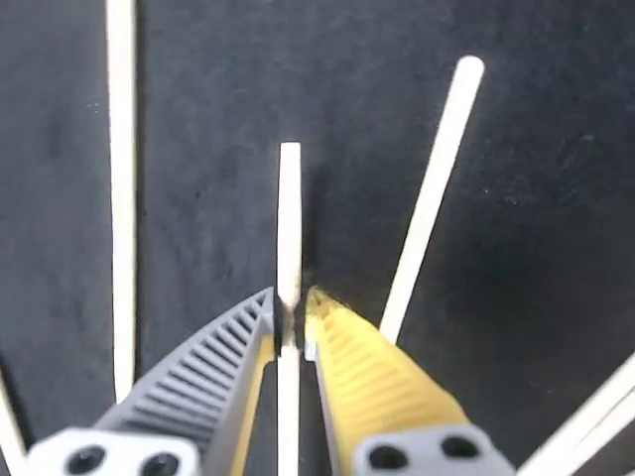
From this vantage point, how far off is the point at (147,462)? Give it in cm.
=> 6.9 cm
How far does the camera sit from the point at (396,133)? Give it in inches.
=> 4.5 in
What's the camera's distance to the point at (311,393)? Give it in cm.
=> 14.1 cm
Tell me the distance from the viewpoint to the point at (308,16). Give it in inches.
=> 4.2 in
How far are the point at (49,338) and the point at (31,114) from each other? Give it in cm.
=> 6.8 cm
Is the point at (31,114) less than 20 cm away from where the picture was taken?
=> yes
